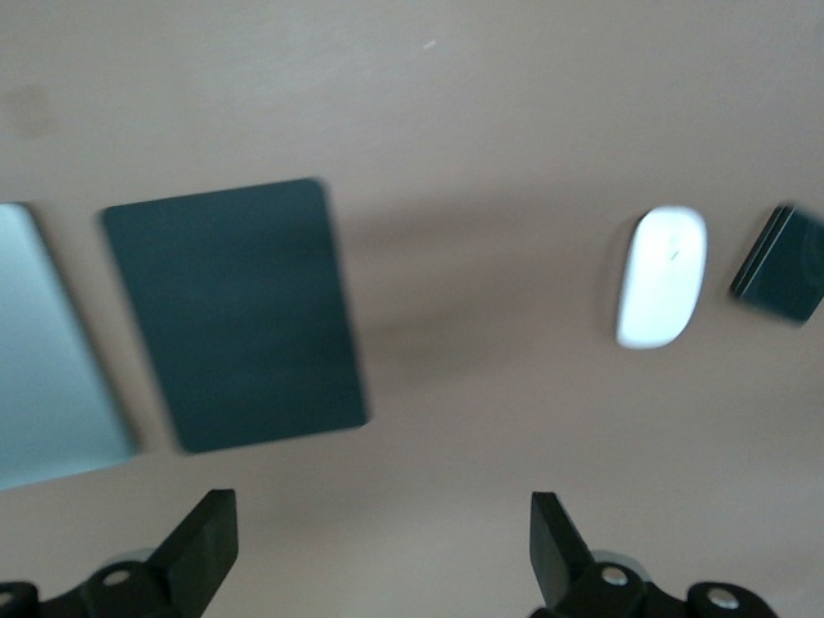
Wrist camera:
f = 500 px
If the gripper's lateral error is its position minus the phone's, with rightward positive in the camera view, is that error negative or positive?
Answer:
negative
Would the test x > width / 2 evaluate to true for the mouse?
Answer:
yes
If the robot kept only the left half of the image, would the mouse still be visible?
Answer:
no
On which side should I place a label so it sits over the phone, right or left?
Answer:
right
